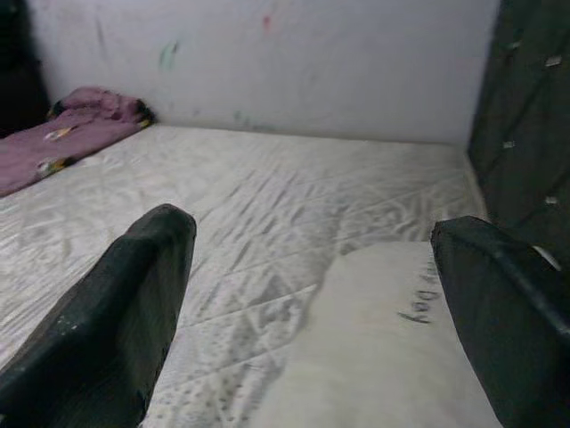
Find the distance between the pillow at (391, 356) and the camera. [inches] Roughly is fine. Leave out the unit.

13

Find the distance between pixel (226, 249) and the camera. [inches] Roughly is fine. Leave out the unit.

30

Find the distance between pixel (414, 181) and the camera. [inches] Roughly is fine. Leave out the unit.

39

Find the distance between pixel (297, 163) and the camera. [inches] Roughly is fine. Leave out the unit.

45

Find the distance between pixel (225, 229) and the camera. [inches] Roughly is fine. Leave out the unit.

33

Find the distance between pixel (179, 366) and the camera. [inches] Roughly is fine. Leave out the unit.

21

